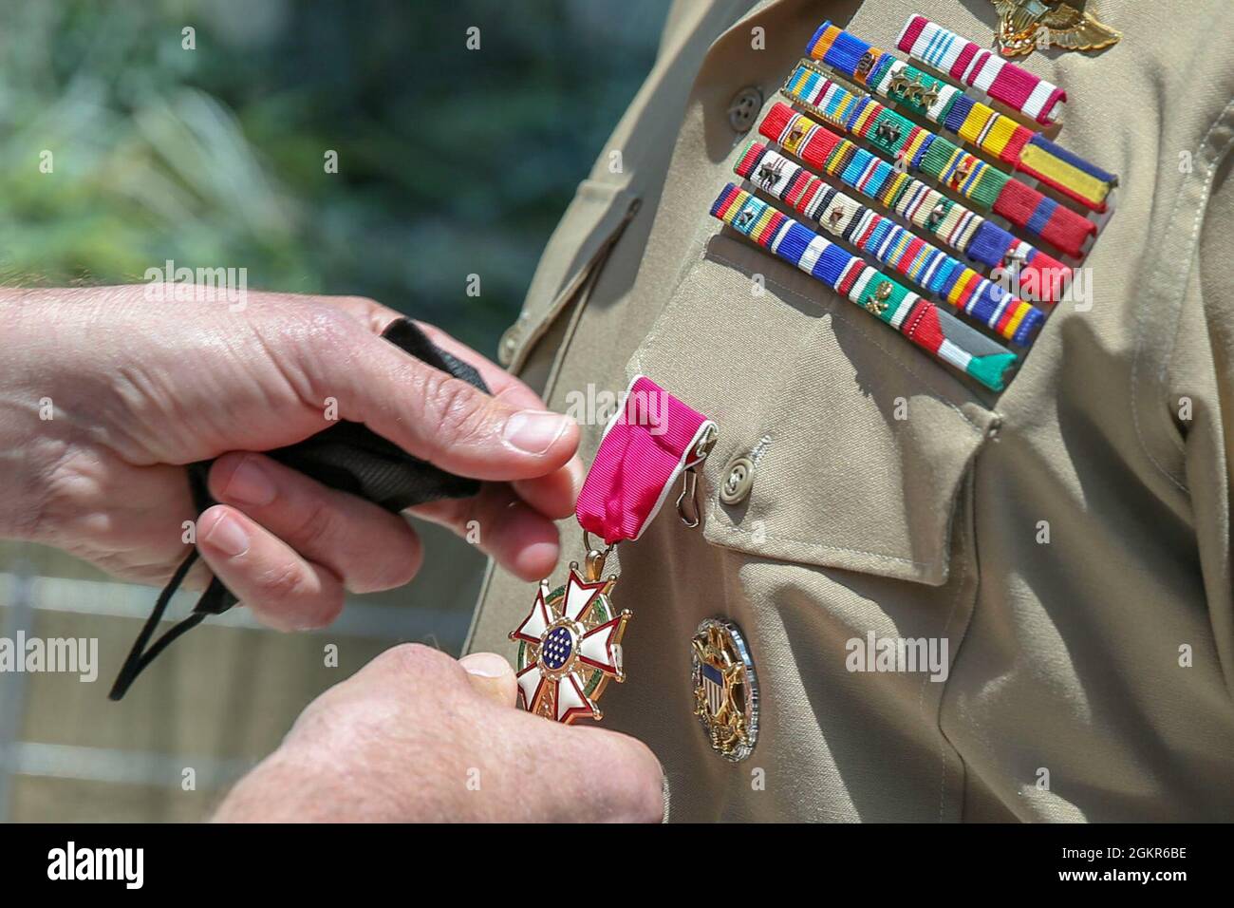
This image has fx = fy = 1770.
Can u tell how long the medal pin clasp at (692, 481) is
around 3.3 cm
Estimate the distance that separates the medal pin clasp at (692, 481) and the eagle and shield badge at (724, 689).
around 6.9 cm
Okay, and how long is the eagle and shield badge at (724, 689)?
around 4.8 cm
